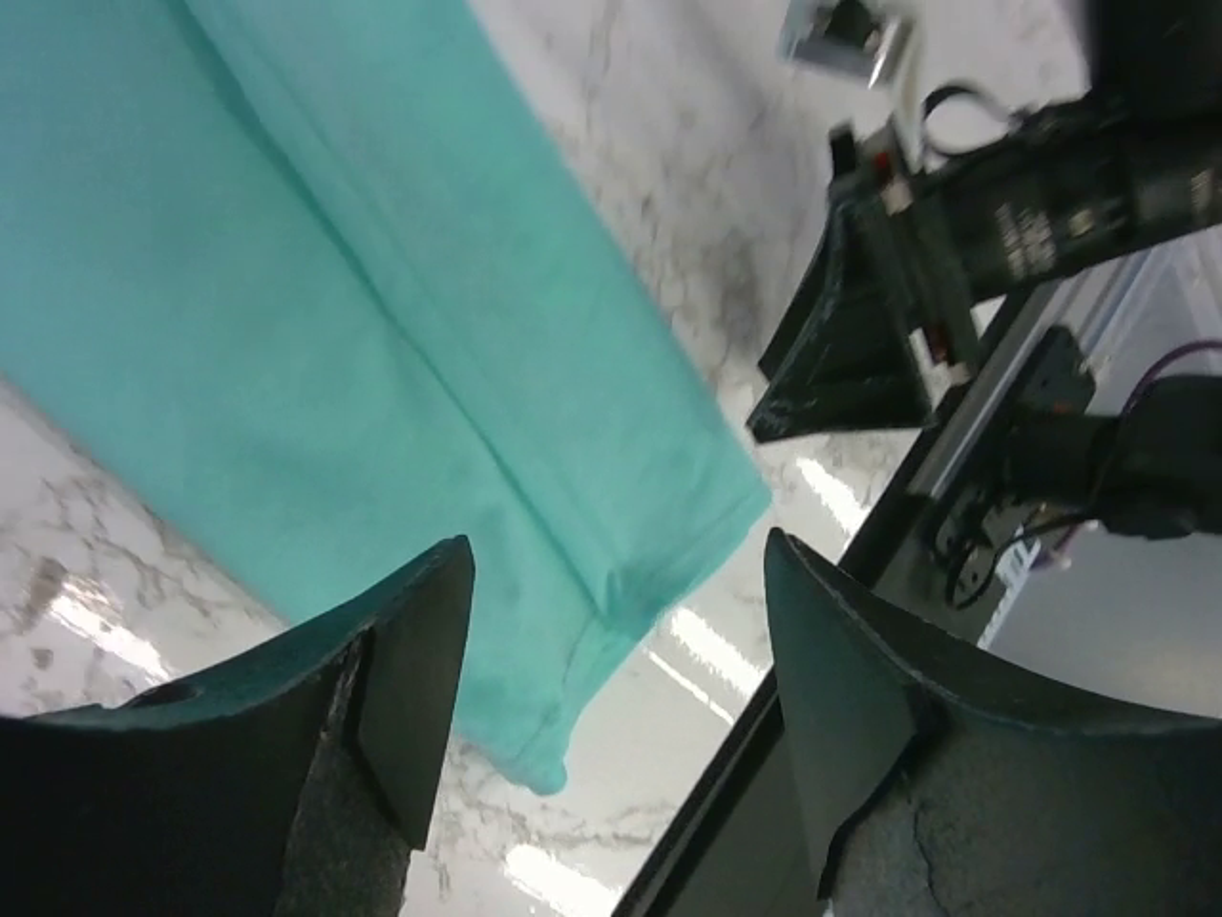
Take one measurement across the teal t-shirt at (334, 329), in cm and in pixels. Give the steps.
Actual span ≈ 21.7 cm
Opposite edges: (173, 524), (523, 102)
Span in the image = √((523 − 173)² + (524 − 102)²) = 548 px
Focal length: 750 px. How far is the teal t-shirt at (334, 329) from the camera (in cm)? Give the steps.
Distance from the camera = focal length × actual span / span in the image = 750 × 21.7 / 548 = 29.7 cm
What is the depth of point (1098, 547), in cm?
59.5
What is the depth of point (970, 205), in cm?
27.0
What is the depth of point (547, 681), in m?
0.314
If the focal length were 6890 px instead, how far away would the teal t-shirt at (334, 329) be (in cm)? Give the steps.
Distance from the camera = focal length × actual span / span in the image = 6890 × 21.7 / 548 = 272.8 cm
